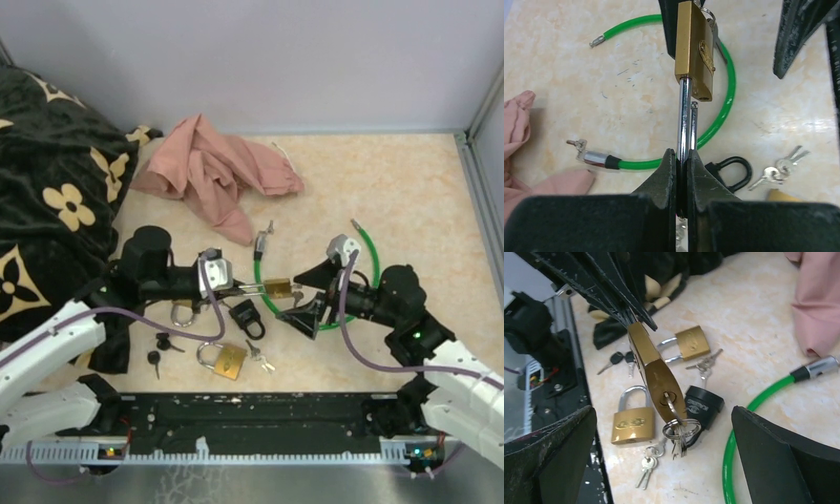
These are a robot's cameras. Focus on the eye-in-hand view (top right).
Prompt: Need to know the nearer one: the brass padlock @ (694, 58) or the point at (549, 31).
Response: The brass padlock @ (694, 58).

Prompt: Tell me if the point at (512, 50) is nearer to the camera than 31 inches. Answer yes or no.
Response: yes

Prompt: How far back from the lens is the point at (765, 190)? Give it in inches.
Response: Somewhere near 11.2 inches.

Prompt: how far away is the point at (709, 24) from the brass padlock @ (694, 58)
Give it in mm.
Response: Approximately 55 millimetres.

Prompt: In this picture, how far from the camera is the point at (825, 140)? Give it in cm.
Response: 28.0 centimetres or so.

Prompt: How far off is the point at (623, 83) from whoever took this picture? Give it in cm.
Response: It's 40.9 centimetres away.

